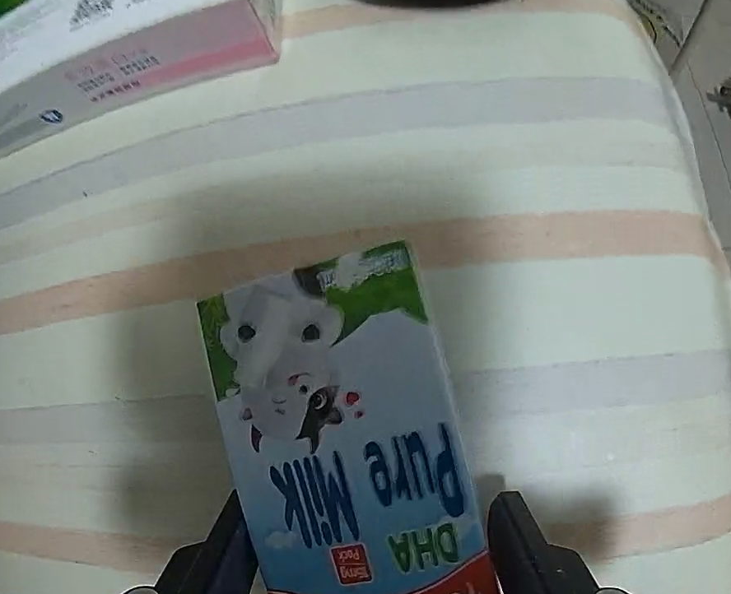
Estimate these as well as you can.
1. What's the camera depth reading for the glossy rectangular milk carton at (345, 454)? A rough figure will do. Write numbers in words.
nine centimetres
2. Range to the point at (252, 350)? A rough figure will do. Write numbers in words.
ten centimetres
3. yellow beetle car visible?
no
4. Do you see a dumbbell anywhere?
no
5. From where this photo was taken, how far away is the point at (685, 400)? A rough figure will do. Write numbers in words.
twelve centimetres
